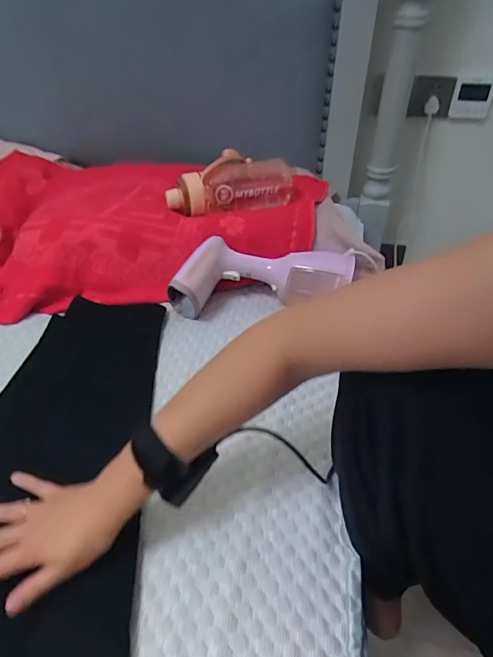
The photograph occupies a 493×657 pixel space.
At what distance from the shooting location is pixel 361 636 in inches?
15.98

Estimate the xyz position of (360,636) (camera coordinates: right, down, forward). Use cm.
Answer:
(10.5, 28.3, 40.6)

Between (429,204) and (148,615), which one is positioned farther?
(429,204)

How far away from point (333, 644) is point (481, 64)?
40.55 inches

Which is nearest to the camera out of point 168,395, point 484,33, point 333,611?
point 333,611

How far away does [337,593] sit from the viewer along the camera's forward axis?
1.432 feet

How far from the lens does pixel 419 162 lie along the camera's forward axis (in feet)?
3.112

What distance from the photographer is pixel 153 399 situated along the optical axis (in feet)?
2.000

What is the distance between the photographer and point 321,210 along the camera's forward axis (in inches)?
30.45

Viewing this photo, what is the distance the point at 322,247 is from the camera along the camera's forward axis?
2.433 ft

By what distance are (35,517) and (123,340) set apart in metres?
0.294

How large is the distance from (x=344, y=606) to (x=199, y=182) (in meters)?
0.626

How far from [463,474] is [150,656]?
1.047 ft

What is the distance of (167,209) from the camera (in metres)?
0.771

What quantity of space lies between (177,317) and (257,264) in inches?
6.28

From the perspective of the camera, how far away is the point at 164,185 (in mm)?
839

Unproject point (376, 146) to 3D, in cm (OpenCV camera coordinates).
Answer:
(34.0, -47.5, 115.5)

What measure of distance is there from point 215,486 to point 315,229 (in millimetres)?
447

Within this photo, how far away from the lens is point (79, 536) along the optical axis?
1.307 feet

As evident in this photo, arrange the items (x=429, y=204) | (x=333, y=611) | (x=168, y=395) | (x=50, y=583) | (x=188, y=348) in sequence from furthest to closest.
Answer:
1. (x=429, y=204)
2. (x=188, y=348)
3. (x=168, y=395)
4. (x=333, y=611)
5. (x=50, y=583)

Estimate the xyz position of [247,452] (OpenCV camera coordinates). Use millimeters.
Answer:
(1, 152, 539)

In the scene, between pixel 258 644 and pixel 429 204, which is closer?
pixel 258 644

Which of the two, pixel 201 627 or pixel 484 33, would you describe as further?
pixel 484 33
